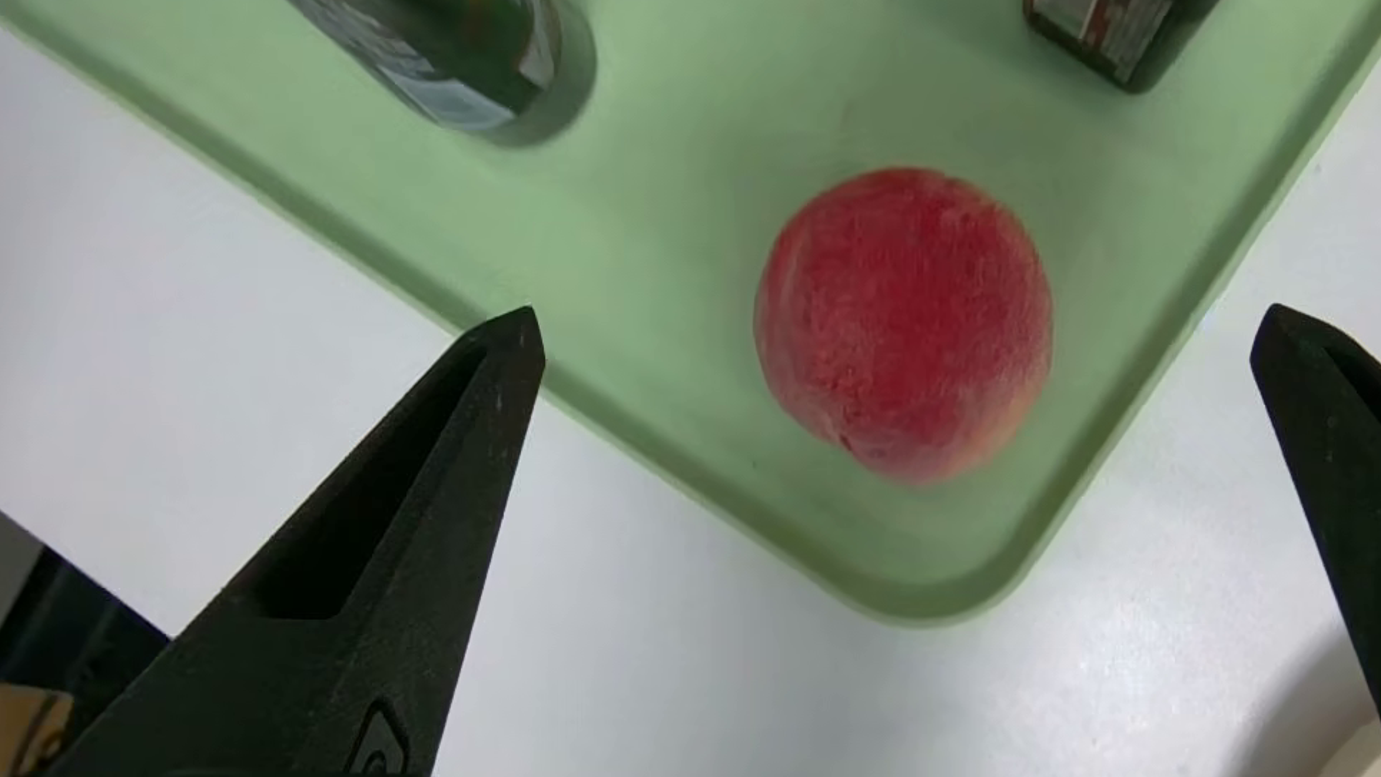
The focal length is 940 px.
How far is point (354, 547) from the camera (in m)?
0.089
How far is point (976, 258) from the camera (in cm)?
19.0
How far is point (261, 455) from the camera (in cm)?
28.1
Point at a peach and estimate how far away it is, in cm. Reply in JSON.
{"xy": [905, 286], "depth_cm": 19.1}
